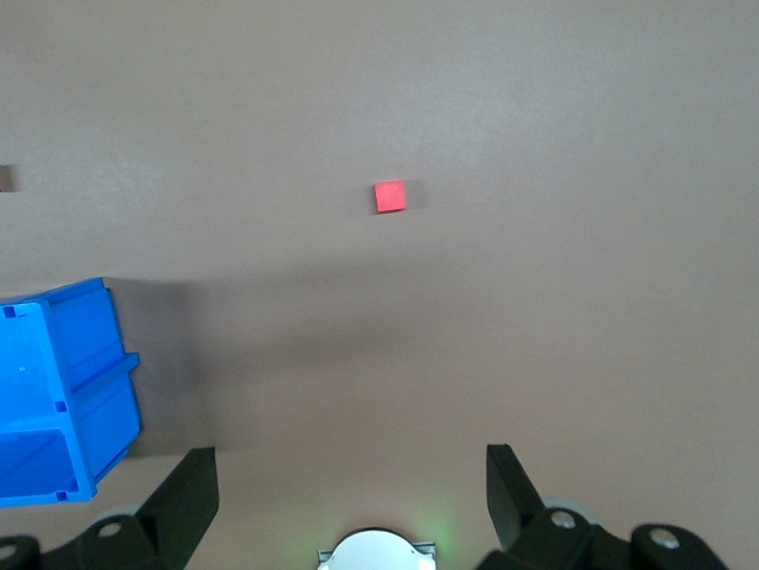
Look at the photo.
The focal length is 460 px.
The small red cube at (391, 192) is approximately 3.5 centimeters in width.
